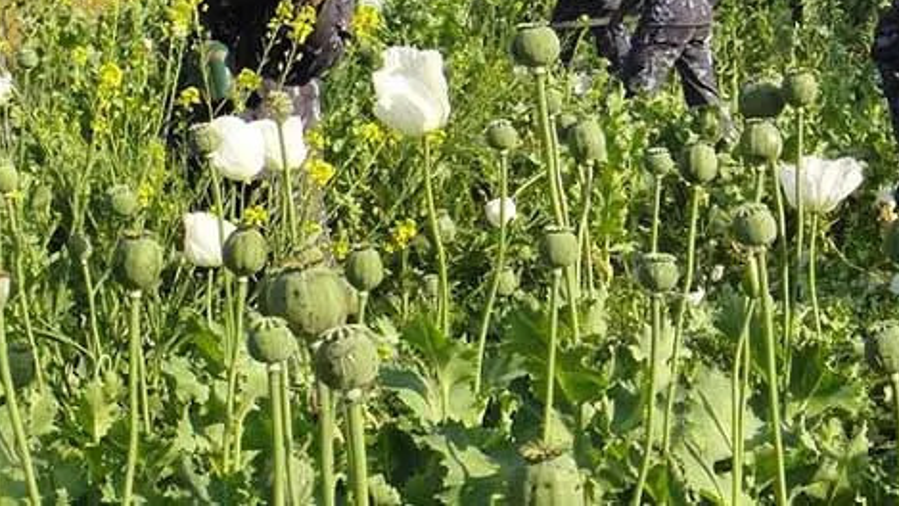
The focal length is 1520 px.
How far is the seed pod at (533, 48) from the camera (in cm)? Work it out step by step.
Edge pixels: (511, 46), (561, 46)
Real size ≈ 5.8 cm
Apparent size = 561 − 511 = 50 px
Depth = focal length × real size / apparent size = 1520 × 5.8 / 50 = 176.3 cm
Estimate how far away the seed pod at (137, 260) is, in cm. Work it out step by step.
Edge pixels: (141, 235), (141, 292)
Real size ≈ 5.7 cm
Apparent size = 292 − 235 = 57 px
Depth = focal length × real size / apparent size = 1520 × 5.7 / 57 = 152.0 cm
